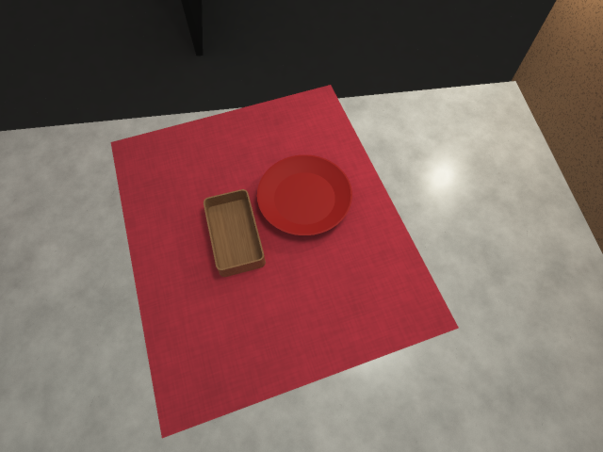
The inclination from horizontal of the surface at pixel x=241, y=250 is 0°.
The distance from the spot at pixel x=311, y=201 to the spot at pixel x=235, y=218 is 5.3 inches.
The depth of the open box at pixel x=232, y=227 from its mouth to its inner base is 1.0 inches.
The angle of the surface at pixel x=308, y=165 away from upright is 61°.
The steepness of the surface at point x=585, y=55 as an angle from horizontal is 90°.
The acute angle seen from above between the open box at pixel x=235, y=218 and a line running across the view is 74°.
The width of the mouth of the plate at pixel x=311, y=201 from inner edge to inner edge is 6.2 inches.
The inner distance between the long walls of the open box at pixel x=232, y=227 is 2.8 inches.
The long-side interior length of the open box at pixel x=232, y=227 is 5.1 inches.
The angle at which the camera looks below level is 62°.
